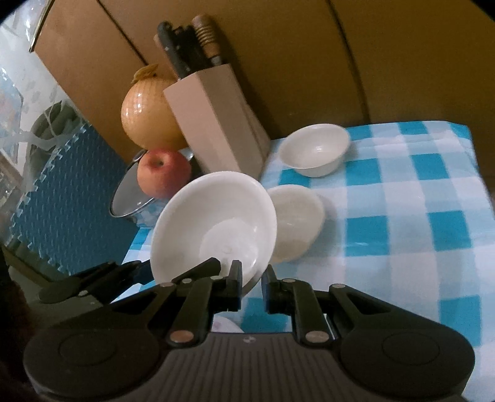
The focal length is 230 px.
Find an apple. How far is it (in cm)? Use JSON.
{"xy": [163, 173], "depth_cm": 31.3}
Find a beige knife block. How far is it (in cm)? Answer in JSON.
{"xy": [216, 117], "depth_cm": 31.2}
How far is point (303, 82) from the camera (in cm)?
35.9
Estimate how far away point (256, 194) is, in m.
0.16
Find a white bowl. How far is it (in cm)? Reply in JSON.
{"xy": [314, 148], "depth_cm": 37.2}
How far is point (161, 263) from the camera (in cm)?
17.9
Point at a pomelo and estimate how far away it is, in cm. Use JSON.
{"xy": [148, 121], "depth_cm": 34.4}
